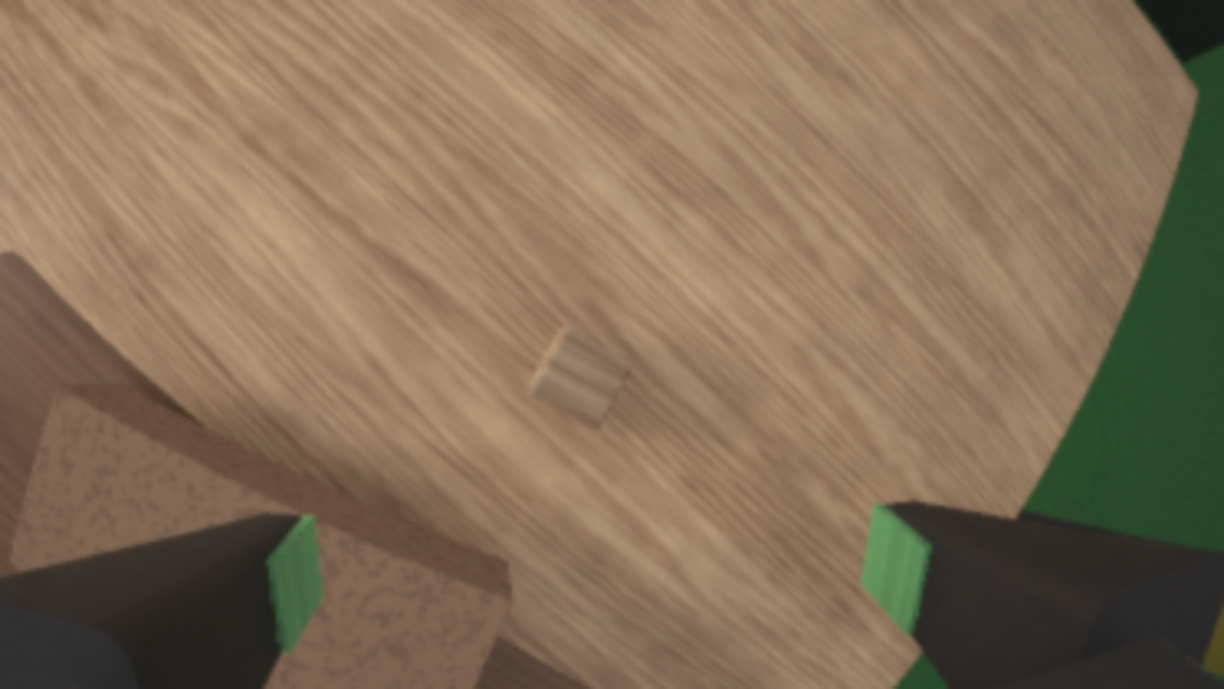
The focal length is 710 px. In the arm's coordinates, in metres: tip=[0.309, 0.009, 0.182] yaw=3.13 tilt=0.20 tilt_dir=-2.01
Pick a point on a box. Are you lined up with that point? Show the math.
Box: at (379, 569)
Going straight down, the gripper lands at: (526, 441)
Offset right in the picture ≈ -0.059 m
Offset up in the picture ≈ -0.043 m
Picture right, in the arm's axes = (cos(yaw), sin(yaw)) = (cos(3.13), sin(3.13)) = (-1.000, 0.012)
Picture up, in the arm's axes = (-sin(yaw), cos(yaw)) = (-0.012, -1.000)
Move = offset right * picture right + offset up * picture up = -0.059 * (-1.000, 0.012) + (-0.043) * (-0.012, -1.000) = (0.060, 0.042) m
Goal = tip + move = (0.309, 0.009) + (0.060, 0.042) = (0.369, 0.051) m
Distance to move = sqrt(0.060^2 + 0.042^2) = 0.073 m
Lined up (within 0.02 m)? 0.073 >= 0.02, so no
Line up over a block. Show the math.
Block: at (579, 378)
Going straight down, the gripper lands at: (526, 441)
Offset right in the picture ≈ 0.020 m
Offset up in the picture ≈ 0.028 m
Picture right, in the arm's axes = (cos(yaw), sin(yaw)) = (cos(3.13), sin(3.13)) = (-1.000, 0.012)
Picture up, in the arm's axes = (-sin(yaw), cos(yaw)) = (-0.012, -1.000)
Move = offset right * picture right + offset up * picture up = 0.020 * (-1.000, 0.012) + 0.028 * (-0.012, -1.000) = (-0.020, -0.028) m
Goal = tip + move = (0.309, 0.009) + (-0.020, -0.028) = (0.289, -0.019) m
Distance to move = sqrt((-0.020)^2 + (-0.028)^2) = 0.034 m
Already lined up (within 0.02 m)? 0.034 >= 0.02, so no
